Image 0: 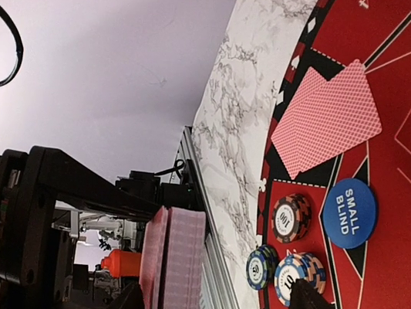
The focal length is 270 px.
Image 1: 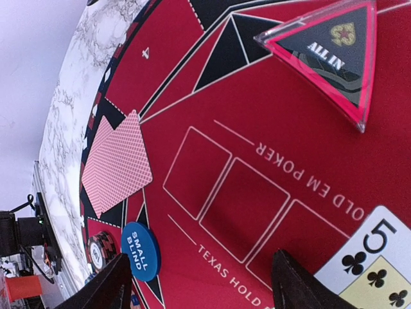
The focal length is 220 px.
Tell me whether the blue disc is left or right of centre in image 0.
Right.
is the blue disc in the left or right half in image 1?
Left.
